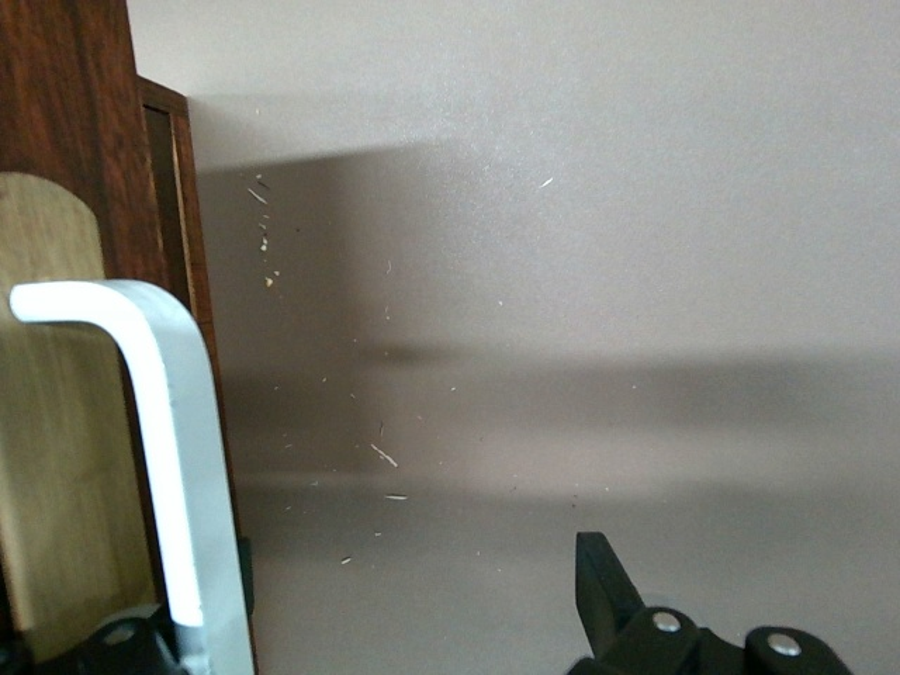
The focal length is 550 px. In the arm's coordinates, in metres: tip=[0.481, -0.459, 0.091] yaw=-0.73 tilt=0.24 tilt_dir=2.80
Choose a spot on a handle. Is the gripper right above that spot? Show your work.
Handle: at (163, 449)
Where the gripper would land: (480, 434)
Offset right in the image: about -0.028 m
Offset up in the image: about 0.054 m (measured in the arm's xy plane; from this camera angle, the point appears below the landing spot)
Image right, in the arm's axes = (cos(yaw), sin(yaw)) = (cos(-0.73), sin(-0.73)) = (0.745, -0.667)
Image up, in the arm's axes = (-sin(yaw), cos(yaw)) = (0.667, 0.745)
Move = offset right * image right + offset up * image up = -0.028 * (0.745, -0.667) + 0.054 * (0.667, 0.745) = (0.015, 0.059) m
Target = tip + move = (0.481, -0.459) + (0.015, 0.059) = (0.496, -0.400) m
Distance to move = sqrt(0.015^2 + 0.059^2) = 0.061 m
Lined up (within 0.02 m)? 0.061 >= 0.02, so no
